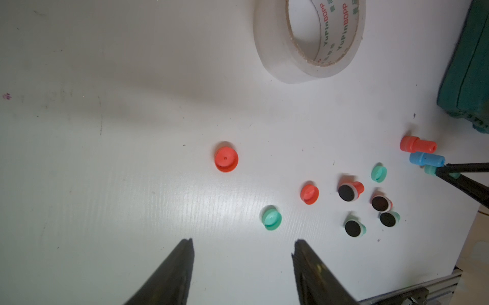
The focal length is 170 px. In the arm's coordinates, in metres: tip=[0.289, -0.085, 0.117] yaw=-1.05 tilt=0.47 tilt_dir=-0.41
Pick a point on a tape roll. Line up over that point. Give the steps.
Tape roll: at (286, 61)
Going straight down, the gripper lands at: (209, 182)
Error right in the image ≈ 0.067 m
Error up in the image ≈ 0.114 m
Image right, in the arm's axes = (cos(yaw), sin(yaw)) = (cos(-1.05), sin(-1.05)) = (0.498, -0.867)
Image up, in the arm's axes = (-sin(yaw), cos(yaw)) = (0.867, 0.498)
Move = error right · image right + error up · image up = 0.067 · (0.498, -0.867) + 0.114 · (0.867, 0.498) = (0.132, -0.001) m
New position = tip + move = (0.289, -0.085) + (0.132, -0.001) = (0.421, -0.086) m
Distance to move = √(0.132² + (-0.001)²) = 0.132 m
Already lined up (within 0.02 m)? 0.132 ≥ 0.02, so no
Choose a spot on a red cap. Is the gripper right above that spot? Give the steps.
Red cap: at (226, 155)
Going straight down, the gripper lands at: (209, 182)
Error right in the image ≈ 0.020 m
Error up in the image ≈ 0.029 m
Image right, in the arm's axes = (cos(yaw), sin(yaw)) = (cos(-1.05), sin(-1.05)) = (0.498, -0.867)
Image up, in the arm's axes = (-sin(yaw), cos(yaw)) = (0.867, 0.498)
Move = error right · image right + error up · image up = 0.020 · (0.498, -0.867) + 0.029 · (0.867, 0.498) = (0.035, -0.003) m
New position = tip + move = (0.289, -0.085) + (0.035, -0.003) = (0.324, -0.088) m
Distance to move = √(0.035² + (-0.003)²) = 0.035 m
Lined up (within 0.02 m)? 0.035 ≥ 0.02, so no
